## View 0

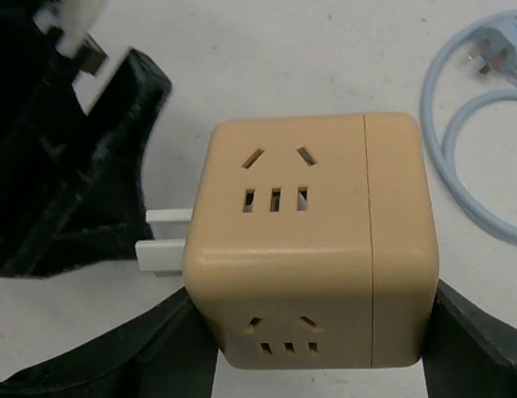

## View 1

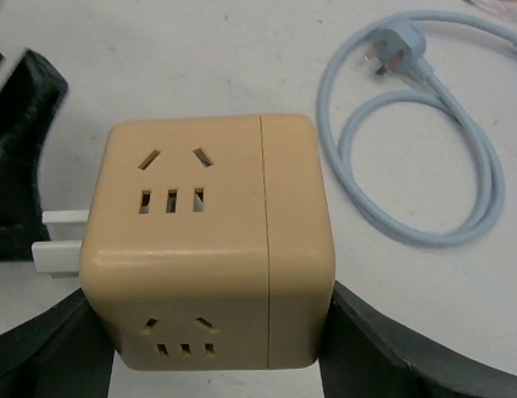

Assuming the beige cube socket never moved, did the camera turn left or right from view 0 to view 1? right
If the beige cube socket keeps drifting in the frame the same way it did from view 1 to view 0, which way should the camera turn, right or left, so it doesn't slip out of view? right
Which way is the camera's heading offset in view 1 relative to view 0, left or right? right
